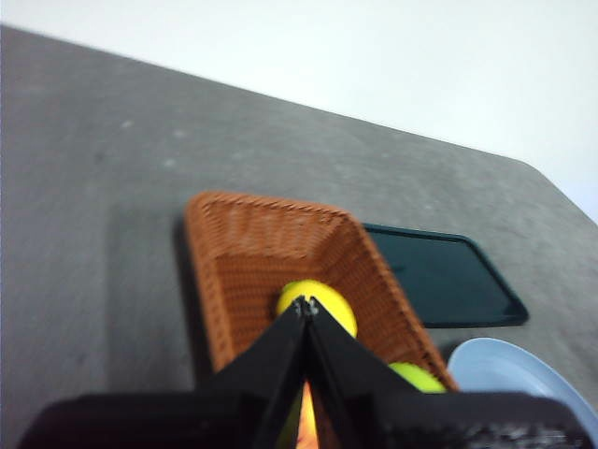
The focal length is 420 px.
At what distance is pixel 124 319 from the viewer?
0.340 m

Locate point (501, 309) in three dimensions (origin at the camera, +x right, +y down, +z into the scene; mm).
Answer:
(257, 111, 562)

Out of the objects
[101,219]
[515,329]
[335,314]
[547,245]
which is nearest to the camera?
[335,314]

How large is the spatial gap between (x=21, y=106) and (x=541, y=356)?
687 mm

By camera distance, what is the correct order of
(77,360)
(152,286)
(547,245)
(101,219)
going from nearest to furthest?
(77,360) → (152,286) → (101,219) → (547,245)

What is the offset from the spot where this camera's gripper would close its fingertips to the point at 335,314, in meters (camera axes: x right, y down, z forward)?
(0.024, 0.044, 0.225)

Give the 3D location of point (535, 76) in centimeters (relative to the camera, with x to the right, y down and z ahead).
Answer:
(51.7, -33.5, 96.1)

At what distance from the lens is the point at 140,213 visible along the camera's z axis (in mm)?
434

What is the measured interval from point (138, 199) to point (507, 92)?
864 millimetres

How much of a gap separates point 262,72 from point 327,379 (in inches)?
29.23

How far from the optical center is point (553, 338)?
1.876 feet

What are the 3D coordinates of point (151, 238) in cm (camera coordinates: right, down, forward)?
(-15.1, 1.3, 41.6)

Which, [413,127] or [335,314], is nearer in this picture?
[335,314]

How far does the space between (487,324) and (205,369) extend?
0.353m

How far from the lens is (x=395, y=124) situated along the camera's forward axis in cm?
93.7

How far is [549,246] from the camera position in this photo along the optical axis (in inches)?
31.45

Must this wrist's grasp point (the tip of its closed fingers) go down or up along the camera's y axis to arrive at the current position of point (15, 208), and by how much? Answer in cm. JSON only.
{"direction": "up", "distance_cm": 4.5}

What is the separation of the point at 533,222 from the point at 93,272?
809mm

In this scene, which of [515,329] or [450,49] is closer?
[515,329]

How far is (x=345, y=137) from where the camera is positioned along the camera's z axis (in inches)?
31.45

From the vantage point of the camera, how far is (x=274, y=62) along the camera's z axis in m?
0.755

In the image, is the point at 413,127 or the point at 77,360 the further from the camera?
the point at 413,127

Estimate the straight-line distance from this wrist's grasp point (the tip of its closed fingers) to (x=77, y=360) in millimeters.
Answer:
251

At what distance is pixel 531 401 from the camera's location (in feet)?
0.183

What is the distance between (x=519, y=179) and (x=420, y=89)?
36.3cm

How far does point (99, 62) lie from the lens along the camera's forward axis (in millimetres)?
629

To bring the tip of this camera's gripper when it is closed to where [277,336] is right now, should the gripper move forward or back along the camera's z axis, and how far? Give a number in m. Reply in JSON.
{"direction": "back", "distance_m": 0.021}
